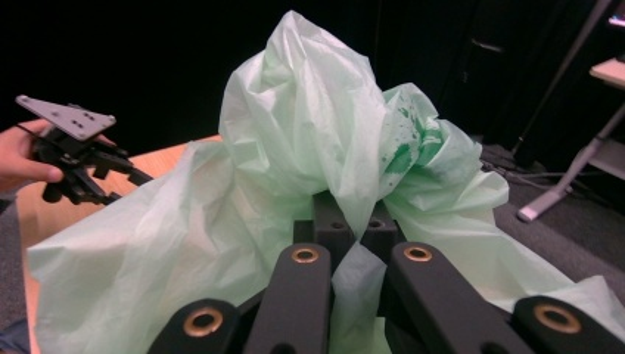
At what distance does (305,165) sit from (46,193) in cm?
45.3

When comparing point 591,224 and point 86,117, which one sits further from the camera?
point 591,224

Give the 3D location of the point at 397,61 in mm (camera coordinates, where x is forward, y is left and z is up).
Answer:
(1637, -437, 591)

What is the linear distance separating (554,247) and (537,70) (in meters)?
0.94

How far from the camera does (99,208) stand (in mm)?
523

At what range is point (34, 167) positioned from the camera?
371 mm

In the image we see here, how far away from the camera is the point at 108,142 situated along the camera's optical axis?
1.464 feet

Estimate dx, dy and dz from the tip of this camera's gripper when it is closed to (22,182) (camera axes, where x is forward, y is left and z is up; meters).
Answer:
(0.263, 0.350, 0.000)

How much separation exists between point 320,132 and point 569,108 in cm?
217.1

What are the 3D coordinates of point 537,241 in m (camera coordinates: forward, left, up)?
(1.491, -1.056, -0.302)

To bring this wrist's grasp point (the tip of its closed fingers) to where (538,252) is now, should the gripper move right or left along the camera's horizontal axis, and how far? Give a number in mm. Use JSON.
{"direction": "right", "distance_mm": 1014}

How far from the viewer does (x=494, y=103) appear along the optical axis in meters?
1.98

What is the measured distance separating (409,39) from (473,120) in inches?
29.59

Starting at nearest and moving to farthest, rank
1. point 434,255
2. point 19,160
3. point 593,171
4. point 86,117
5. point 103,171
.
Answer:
point 434,255 < point 19,160 < point 86,117 < point 103,171 < point 593,171

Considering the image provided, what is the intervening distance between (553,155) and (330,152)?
90.61 inches

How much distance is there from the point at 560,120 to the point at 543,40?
0.45m

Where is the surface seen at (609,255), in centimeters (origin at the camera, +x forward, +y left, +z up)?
(146.0, -136.4, -36.3)

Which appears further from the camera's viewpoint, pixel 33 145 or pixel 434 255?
pixel 33 145

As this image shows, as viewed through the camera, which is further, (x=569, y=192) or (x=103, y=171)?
(x=569, y=192)

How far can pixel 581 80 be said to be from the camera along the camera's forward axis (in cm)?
162.2

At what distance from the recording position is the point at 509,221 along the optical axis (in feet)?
5.15

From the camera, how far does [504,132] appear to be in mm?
2008

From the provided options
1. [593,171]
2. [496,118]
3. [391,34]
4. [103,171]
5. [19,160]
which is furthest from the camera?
[496,118]

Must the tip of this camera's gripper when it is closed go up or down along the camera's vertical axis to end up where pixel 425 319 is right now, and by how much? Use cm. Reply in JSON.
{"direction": "down", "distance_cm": 1.8}

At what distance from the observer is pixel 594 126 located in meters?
1.67

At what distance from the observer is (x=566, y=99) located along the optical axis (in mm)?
1685

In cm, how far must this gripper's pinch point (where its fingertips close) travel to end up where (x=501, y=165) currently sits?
215.1
